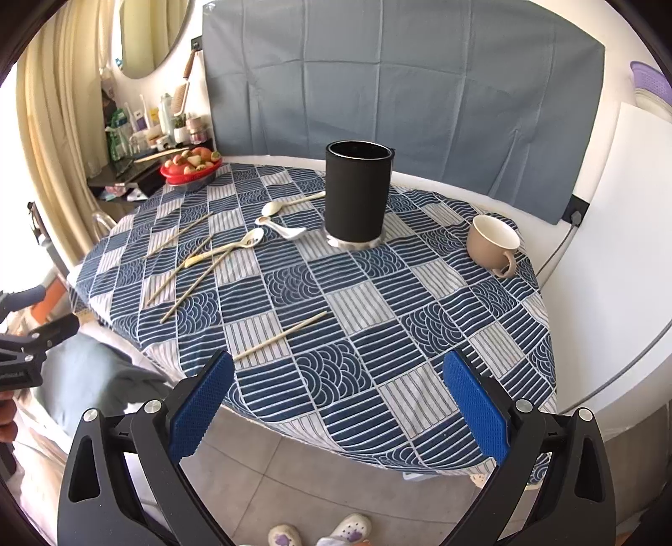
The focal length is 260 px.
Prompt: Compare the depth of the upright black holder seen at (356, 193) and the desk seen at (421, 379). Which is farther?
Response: I'd go with the upright black holder.

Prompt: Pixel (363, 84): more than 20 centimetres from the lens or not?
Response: yes

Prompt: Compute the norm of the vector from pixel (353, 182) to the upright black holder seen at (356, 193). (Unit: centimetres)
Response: approx 2.0 centimetres

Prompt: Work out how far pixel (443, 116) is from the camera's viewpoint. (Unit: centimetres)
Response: Approximately 50.7 centimetres.

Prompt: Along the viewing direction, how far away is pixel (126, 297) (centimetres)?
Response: Estimated at 34.5 centimetres.

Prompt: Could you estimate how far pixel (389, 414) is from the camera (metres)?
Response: 0.251 metres.

